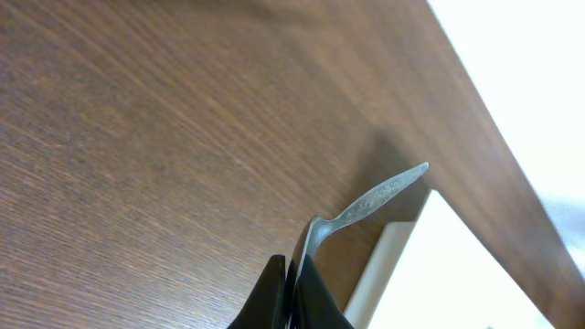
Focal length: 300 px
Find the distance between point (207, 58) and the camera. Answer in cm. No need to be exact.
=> 18 centimetres
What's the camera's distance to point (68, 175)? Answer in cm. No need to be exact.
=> 15 centimetres
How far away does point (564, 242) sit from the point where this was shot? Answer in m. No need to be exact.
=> 0.57 metres
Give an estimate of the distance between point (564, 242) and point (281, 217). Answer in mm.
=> 652 millimetres
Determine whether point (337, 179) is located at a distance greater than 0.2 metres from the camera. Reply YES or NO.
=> YES
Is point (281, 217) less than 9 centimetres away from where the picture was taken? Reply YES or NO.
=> NO
